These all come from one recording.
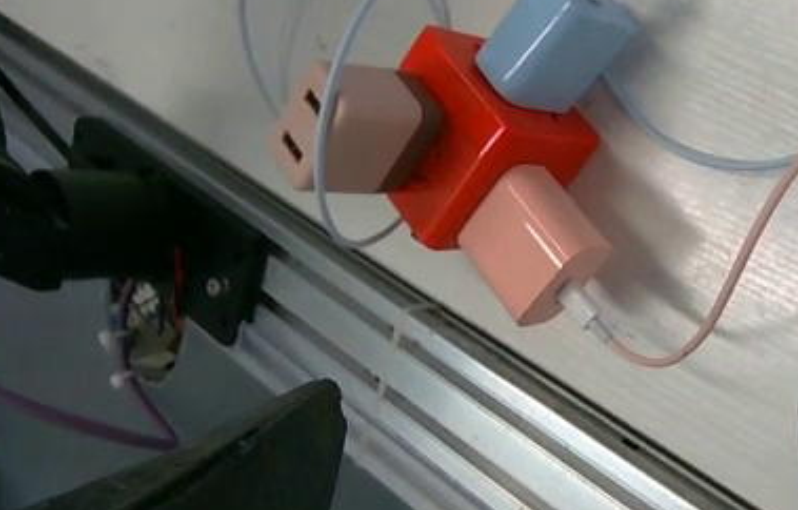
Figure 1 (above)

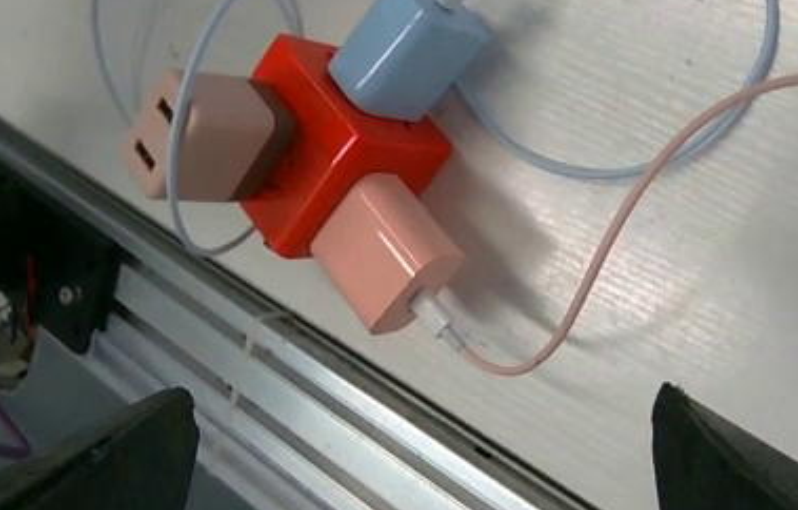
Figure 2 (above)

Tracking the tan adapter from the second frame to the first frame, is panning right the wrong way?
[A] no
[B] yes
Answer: A
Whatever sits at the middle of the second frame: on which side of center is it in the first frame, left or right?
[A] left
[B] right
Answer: B
